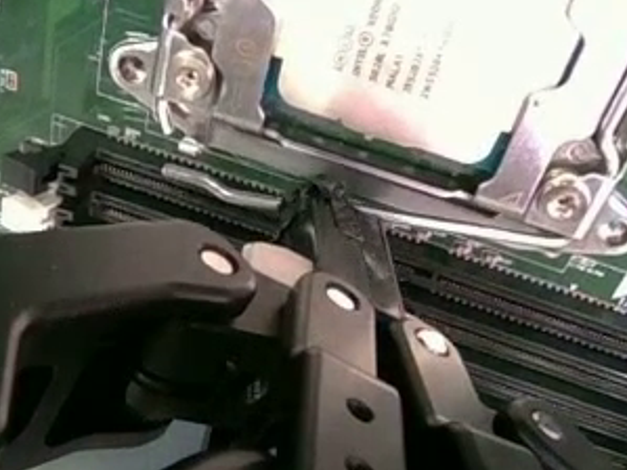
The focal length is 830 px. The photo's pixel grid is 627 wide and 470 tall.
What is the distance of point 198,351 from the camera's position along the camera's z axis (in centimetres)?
10.8

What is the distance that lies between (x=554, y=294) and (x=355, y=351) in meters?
0.071

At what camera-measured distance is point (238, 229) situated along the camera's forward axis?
0.550ft

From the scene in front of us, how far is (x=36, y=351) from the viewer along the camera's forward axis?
0.288 feet

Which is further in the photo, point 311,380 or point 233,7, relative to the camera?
point 233,7

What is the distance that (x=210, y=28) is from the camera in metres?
0.148

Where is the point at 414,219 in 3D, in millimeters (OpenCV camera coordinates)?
(19, -3, 162)

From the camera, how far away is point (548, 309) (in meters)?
0.168

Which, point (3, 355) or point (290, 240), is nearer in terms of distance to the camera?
point (3, 355)

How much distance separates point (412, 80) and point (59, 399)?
79mm

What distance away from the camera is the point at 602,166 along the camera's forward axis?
0.146 m

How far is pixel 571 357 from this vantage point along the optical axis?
0.172 meters

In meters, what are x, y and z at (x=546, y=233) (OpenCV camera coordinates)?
(0.044, 0.000, 0.159)

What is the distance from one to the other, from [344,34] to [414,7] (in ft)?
0.040

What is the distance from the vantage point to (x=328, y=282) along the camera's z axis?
12.5cm

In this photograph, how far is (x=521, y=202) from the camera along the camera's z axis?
0.494ft

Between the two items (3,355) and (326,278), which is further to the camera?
(326,278)

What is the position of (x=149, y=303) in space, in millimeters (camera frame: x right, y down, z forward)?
(-20, 8, 100)

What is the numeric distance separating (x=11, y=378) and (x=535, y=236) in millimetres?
110

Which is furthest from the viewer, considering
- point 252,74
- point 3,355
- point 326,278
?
point 252,74

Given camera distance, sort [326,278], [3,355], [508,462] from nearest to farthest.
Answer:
[3,355] → [508,462] → [326,278]

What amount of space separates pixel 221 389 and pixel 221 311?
11mm

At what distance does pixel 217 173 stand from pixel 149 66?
24 millimetres
